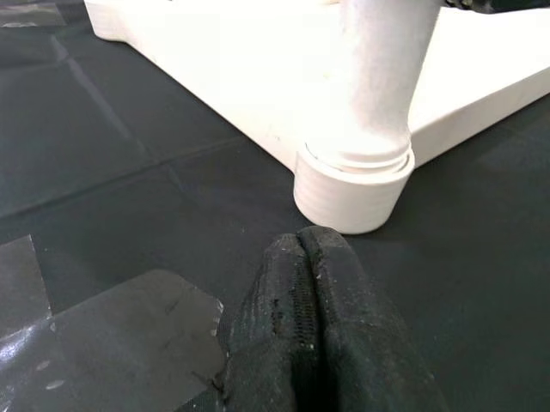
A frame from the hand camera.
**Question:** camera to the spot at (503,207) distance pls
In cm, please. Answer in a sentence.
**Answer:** The spot at (503,207) appears at a camera distance of 20.0 centimetres.

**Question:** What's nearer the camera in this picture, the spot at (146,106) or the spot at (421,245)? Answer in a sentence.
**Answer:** When the spot at (146,106) and the spot at (421,245) are compared by distance to the camera, the closer is the spot at (421,245).

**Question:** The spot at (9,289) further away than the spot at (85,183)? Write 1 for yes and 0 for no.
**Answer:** 0

